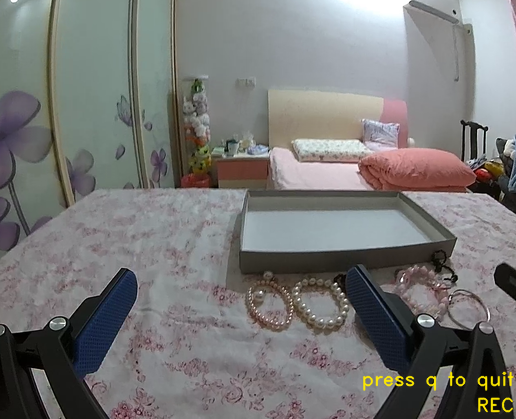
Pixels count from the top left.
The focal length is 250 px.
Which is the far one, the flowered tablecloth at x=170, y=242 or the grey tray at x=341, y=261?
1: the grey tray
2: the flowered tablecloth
2
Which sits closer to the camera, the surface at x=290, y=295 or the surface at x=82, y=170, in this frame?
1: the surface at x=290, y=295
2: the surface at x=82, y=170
1
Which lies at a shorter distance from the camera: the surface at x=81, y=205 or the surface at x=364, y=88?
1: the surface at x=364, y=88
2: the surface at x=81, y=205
2
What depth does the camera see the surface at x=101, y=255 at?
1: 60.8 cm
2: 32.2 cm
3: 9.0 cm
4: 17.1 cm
2
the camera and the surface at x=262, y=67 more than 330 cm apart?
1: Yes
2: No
2
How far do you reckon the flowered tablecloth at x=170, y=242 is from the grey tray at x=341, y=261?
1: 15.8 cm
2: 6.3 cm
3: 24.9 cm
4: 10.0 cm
3
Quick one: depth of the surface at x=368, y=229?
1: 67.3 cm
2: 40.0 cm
2
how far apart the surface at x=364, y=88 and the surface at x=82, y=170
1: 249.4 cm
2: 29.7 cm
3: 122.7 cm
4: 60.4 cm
1
